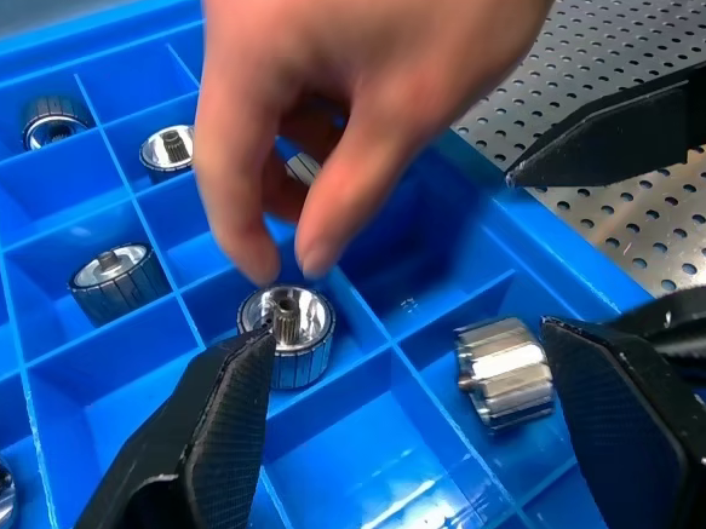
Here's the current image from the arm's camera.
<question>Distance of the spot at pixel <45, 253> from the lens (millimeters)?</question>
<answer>That's 188 mm.</answer>
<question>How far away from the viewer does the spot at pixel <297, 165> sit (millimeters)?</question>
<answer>It's about 199 mm away.</answer>
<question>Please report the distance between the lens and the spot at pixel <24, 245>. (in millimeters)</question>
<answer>The spot at pixel <24, 245> sits about 182 mm away.</answer>
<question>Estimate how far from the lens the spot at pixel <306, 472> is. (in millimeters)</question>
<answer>I'd estimate 157 mm.</answer>
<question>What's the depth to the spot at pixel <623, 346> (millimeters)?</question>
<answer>It's roughly 80 mm from the lens.</answer>
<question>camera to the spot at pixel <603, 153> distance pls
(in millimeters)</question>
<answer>Around 144 mm.</answer>
